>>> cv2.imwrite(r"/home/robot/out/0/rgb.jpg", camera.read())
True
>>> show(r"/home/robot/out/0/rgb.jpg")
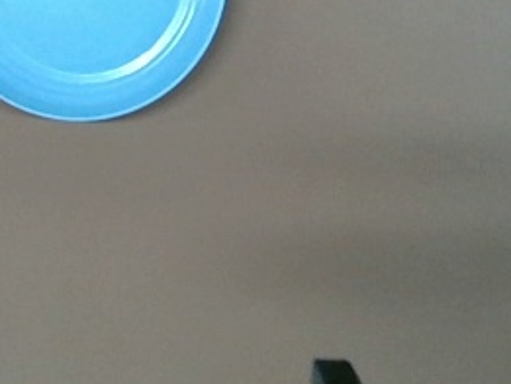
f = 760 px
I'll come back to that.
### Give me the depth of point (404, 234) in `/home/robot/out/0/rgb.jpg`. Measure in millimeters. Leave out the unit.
583

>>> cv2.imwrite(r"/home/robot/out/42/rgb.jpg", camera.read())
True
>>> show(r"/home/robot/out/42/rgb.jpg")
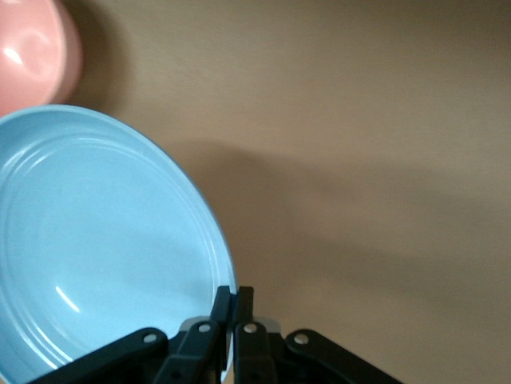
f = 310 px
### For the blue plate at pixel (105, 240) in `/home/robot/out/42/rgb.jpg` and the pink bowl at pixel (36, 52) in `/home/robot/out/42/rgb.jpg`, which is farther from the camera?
pink bowl

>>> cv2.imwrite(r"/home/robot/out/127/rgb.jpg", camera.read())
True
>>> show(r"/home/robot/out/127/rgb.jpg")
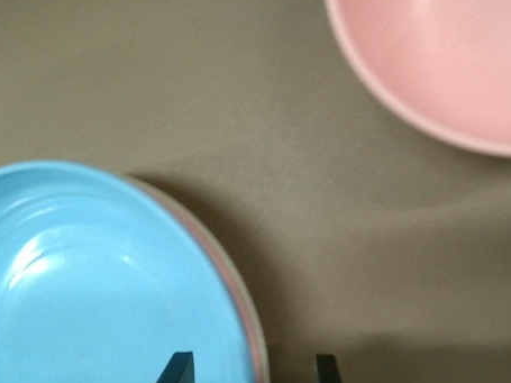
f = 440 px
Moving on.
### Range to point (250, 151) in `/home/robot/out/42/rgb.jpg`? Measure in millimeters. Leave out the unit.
307

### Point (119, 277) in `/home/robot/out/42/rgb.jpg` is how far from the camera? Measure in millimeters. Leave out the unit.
187

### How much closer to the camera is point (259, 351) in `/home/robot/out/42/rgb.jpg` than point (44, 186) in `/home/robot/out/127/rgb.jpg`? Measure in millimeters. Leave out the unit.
112

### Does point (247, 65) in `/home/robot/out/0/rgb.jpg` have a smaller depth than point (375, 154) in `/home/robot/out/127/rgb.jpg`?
No

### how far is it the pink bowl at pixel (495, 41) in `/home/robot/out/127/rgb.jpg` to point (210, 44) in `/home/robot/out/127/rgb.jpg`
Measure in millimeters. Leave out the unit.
129

